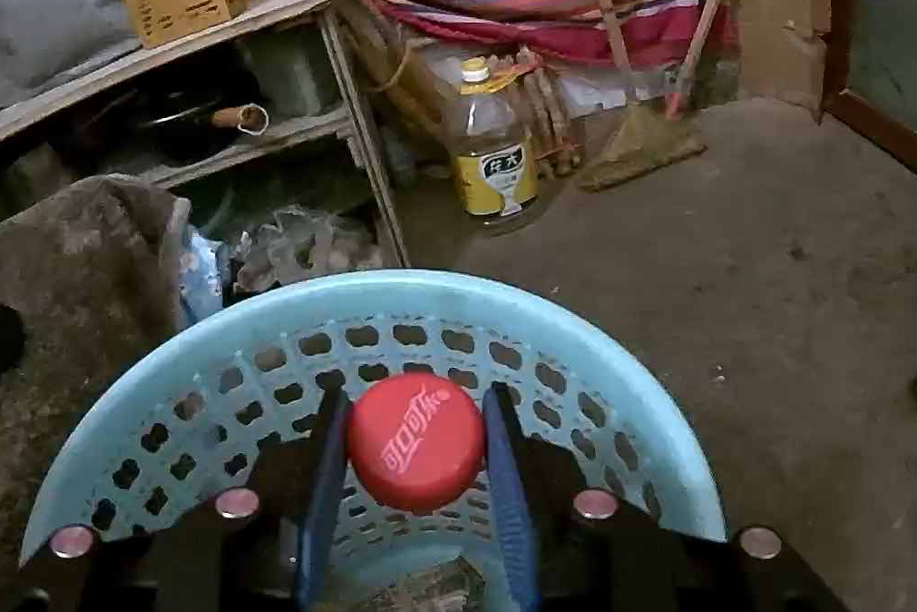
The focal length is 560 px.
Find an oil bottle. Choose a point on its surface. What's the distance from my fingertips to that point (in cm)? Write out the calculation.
Where the fingertips would meet: at (419, 406), depth ≈ 12.9 cm
Oil bottle: at (493, 166), depth ≈ 101.5 cm
Ahead = object depth - fingertip depth = 101.5 - 12.9 = 88.6 cm
Right of the fingertips ≈ 14.5 cm
Down from the fingertips ≈ -19.5 cm
Total distance = sqrt(ahead^2 + right^2 + down^2) = sqrt(88.6^2 + 14.5^2 + (-19.5)^2) = 91.9 cm
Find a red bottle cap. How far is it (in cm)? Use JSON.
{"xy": [413, 437], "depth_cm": 11.3}
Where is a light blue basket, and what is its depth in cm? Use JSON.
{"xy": [176, 433], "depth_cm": 24.0}
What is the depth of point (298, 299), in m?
0.251
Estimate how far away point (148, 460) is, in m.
0.227
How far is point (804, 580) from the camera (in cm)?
5.5
